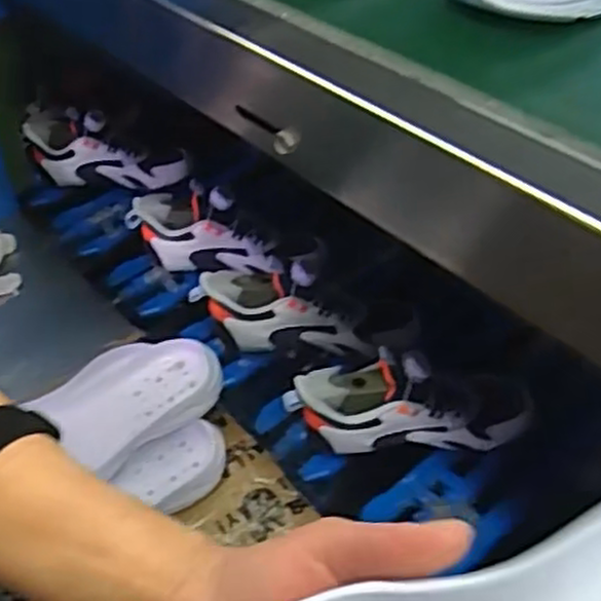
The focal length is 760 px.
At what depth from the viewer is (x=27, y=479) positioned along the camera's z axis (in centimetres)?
31.7

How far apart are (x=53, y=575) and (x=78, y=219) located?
0.722m

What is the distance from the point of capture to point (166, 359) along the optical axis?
2.267 ft

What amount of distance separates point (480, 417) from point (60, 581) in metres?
0.481

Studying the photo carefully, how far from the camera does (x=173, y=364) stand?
2.259 ft

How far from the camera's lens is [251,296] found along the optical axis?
2.516 ft

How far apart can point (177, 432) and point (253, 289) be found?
16.9 cm

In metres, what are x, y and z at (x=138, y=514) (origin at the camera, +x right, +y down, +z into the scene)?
(-0.069, 0.090, 0.321)

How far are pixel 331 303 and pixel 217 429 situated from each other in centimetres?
17.4

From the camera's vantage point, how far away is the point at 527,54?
0.467m

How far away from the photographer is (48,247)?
0.939 meters

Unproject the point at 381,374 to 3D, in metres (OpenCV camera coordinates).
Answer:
(0.069, 0.064, 0.680)

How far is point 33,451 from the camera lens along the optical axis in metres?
0.327

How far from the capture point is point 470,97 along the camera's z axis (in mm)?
412

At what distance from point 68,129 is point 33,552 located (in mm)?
750

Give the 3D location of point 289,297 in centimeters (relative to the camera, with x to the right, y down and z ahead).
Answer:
(-1.3, -0.4, 75.6)

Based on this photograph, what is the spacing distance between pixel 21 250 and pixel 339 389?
46.2 cm

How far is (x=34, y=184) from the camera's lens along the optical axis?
1013 mm
